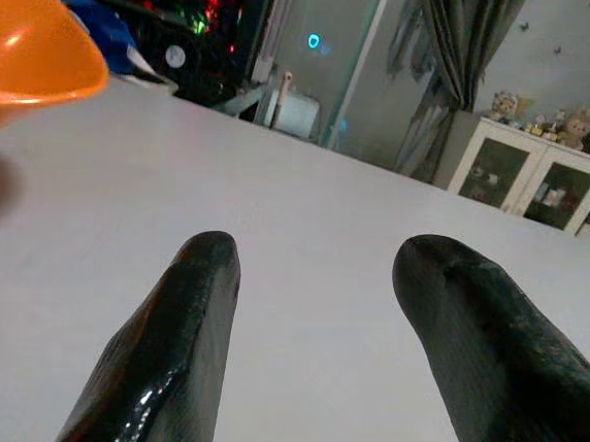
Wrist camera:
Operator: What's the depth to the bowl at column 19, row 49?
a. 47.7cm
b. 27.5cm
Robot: b
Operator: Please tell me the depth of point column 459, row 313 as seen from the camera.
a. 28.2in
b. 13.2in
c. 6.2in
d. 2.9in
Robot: d
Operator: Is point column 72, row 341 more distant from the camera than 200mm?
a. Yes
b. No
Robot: b
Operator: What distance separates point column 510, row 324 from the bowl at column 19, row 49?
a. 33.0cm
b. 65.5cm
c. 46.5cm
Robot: a
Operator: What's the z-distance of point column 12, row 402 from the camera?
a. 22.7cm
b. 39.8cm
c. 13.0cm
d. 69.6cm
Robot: c
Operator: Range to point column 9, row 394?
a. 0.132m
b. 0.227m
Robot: a
